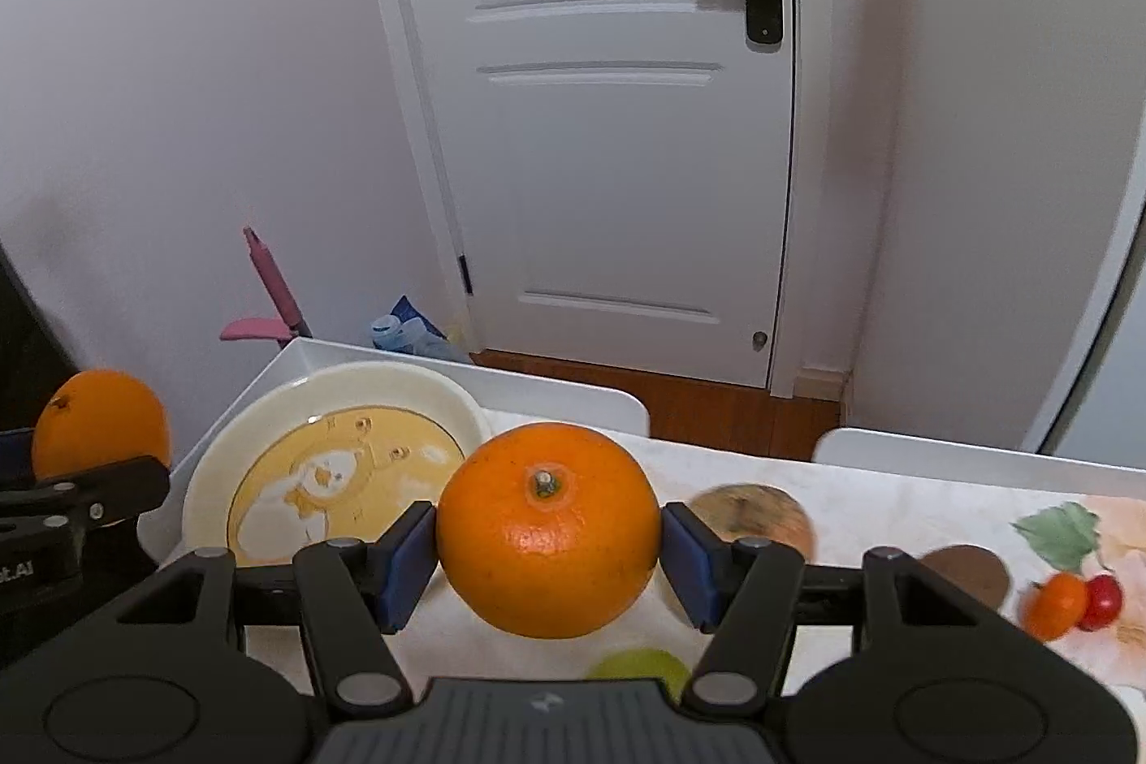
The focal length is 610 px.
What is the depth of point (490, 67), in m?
1.138
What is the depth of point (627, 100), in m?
1.089
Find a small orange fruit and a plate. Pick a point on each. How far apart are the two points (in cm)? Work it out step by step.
Small orange fruit: pixel (547, 521), depth ~ 12.1 cm
Plate: pixel (330, 455), depth ~ 39.1 cm
Gap across the image ~ 14.7 cm
Depth gap = 39.1 - 12.1 = 27.0 cm
Distance = sqrt(gap across the image**2 + depth gap**2) = sqrt(14.7**2 + 27.0**2) = 30.7 cm
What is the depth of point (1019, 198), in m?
0.382
